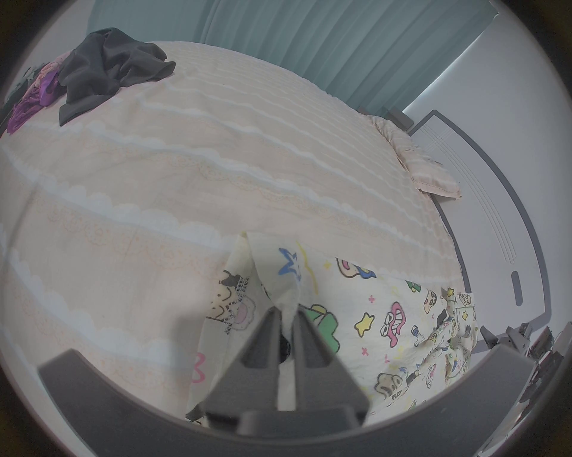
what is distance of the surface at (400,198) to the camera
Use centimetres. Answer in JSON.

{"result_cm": 32.7}

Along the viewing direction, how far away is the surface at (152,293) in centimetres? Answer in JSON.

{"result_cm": 6.8}

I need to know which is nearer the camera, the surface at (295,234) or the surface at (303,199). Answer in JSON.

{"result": "surface at (295,234)"}

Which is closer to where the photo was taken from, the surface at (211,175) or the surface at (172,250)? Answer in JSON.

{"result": "surface at (172,250)"}

